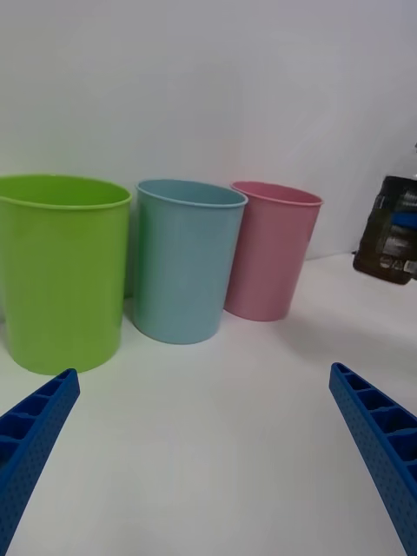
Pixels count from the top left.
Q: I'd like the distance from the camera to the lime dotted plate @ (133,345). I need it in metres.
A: This image doesn't seem to have a lime dotted plate in it.
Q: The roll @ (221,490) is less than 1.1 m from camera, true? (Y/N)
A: I can't tell, because I don't see any roll.
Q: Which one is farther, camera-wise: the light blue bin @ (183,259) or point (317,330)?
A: Point (317,330) is further.
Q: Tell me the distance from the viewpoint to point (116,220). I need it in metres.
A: Looks like 0.377 m.
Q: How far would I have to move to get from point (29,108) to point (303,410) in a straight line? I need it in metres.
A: 0.509 m or so.
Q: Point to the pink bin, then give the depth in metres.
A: (272,250), 0.563 m
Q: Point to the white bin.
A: I can't see the white bin here.
